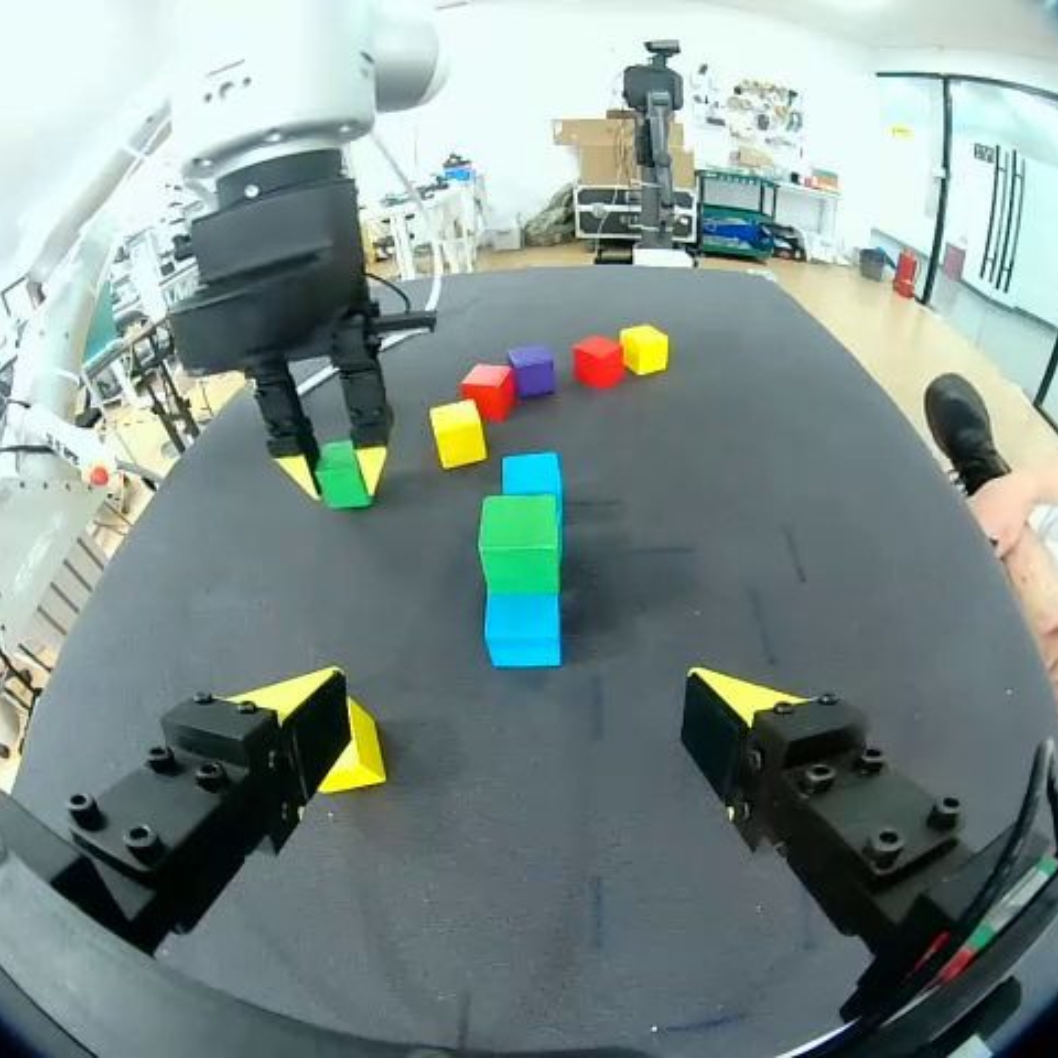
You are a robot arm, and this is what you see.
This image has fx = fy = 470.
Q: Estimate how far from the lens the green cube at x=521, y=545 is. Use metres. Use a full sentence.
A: Relative to the camera, the green cube at x=521, y=545 sits at a depth of 0.174 metres.
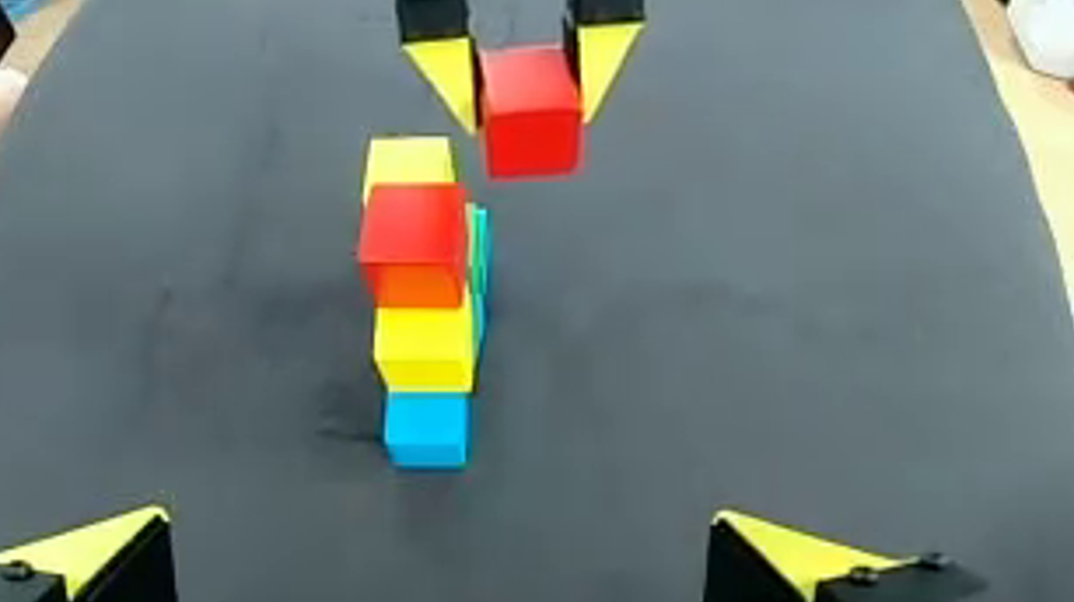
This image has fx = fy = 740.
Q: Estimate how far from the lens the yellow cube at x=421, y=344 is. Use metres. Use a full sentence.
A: Relative to the camera, the yellow cube at x=421, y=344 sits at a depth of 0.238 metres.
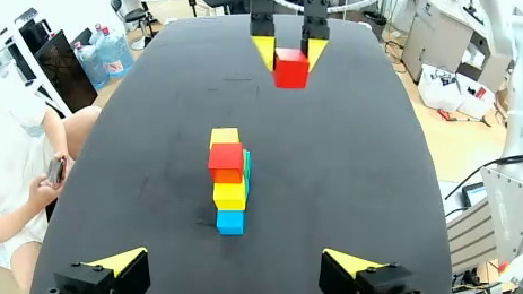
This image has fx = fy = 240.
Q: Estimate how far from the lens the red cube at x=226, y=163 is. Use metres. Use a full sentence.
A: Relative to the camera, the red cube at x=226, y=163 sits at a depth of 0.224 metres.
